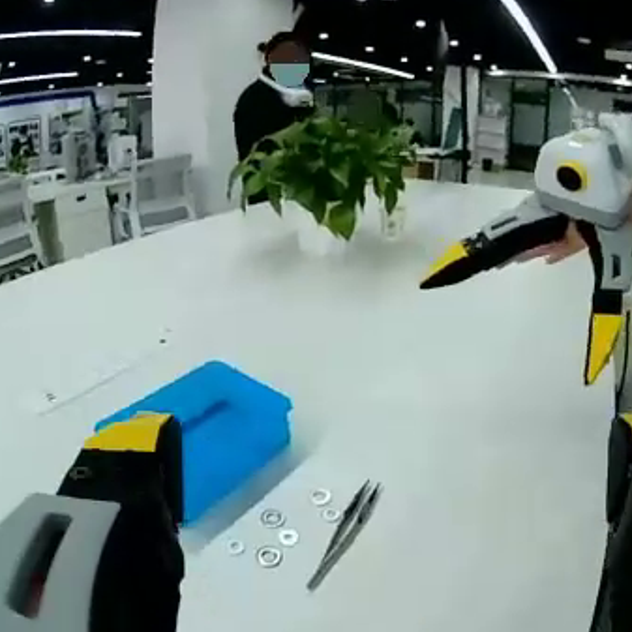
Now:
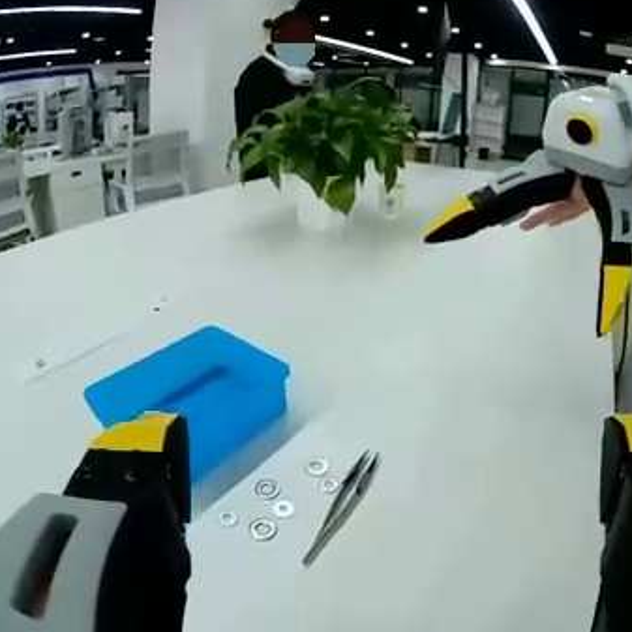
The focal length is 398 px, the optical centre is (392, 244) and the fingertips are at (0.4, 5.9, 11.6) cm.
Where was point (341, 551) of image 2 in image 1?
[344, 576]
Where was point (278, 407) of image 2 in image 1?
[281, 440]
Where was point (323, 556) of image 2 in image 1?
[327, 581]
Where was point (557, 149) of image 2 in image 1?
[549, 194]
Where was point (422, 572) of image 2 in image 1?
[420, 599]
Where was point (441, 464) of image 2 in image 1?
[440, 494]
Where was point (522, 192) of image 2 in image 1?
[515, 236]
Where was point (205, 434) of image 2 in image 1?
[211, 465]
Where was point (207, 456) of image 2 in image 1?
[214, 487]
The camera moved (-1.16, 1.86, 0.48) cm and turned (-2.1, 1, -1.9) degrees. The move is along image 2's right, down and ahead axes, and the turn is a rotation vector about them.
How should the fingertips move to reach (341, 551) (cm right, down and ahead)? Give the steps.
In image 1: (344, 576)
Lens distortion: too large to triangulate
Depth ≈ 21.1 cm
Right of the camera ≈ -3.5 cm
Down from the camera ≈ 21.1 cm
From the fingertips = (right, down, depth) − fingertips = (-3.5, 21.1, 21.1) − (0.4, 5.9, 11.6) = (-3.9, 15.2, 9.5) cm
Would the fingertips close on that exact spot? no
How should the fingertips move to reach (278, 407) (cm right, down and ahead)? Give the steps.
In image 1: (281, 440)
Lens distortion: too large to triangulate
Depth ≈ 33.3 cm
Right of the camera ≈ -10.5 cm
Down from the camera ≈ 15.0 cm
From the fingertips = (right, down, depth) − fingertips = (-10.5, 15.0, 33.3) − (0.4, 5.9, 11.6) = (-10.9, 9.1, 21.7) cm
Would the fingertips close on that exact spot? no
